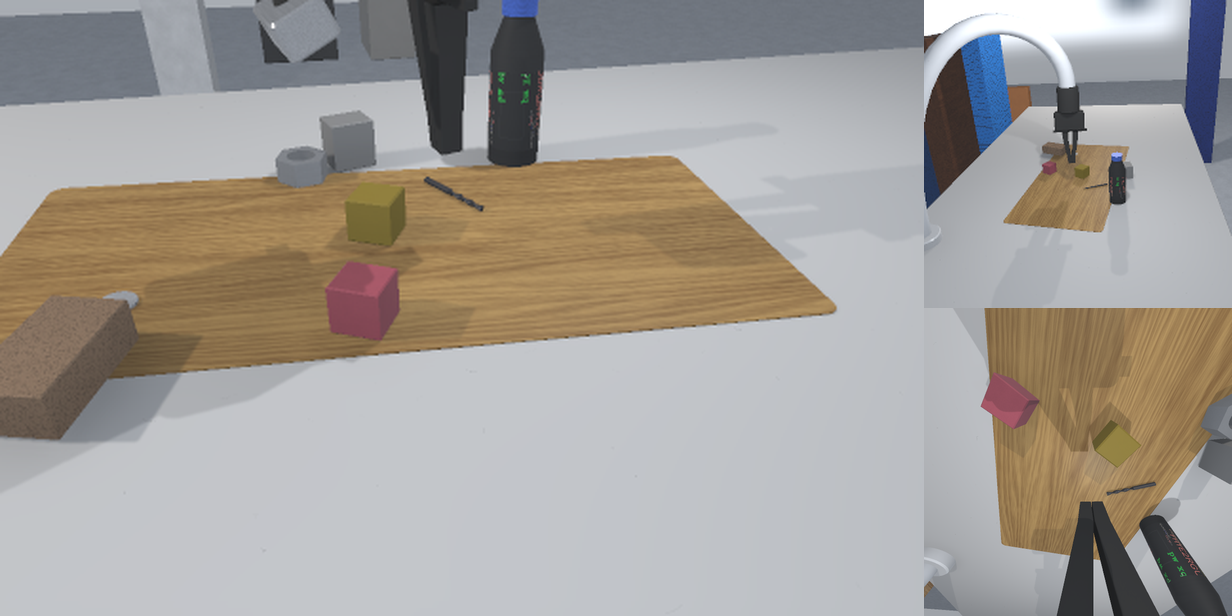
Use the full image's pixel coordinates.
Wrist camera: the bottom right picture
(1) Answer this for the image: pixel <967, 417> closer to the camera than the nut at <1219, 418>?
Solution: No.
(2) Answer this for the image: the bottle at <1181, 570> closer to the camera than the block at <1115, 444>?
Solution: No.
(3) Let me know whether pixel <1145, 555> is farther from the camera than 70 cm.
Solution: No.
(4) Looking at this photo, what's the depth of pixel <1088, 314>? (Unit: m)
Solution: Around 0.103 m.
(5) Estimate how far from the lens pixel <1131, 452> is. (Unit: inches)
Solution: Around 4.9 in.
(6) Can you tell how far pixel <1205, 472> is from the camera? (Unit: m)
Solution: Around 0.173 m.
